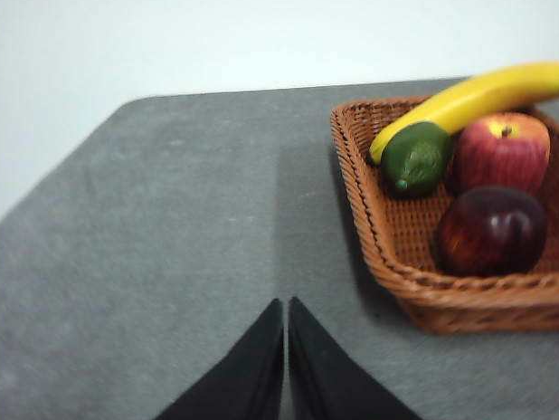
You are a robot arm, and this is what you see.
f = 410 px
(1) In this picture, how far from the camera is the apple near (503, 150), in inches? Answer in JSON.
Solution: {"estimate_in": 12.0}
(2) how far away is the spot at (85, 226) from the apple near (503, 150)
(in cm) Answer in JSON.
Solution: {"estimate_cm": 35.6}
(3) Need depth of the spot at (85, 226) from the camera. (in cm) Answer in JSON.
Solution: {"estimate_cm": 37.9}
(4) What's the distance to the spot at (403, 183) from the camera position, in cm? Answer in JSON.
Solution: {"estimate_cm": 33.8}
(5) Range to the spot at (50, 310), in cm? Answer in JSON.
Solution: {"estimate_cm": 29.2}
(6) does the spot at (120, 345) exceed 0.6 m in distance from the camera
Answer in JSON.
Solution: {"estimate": false}
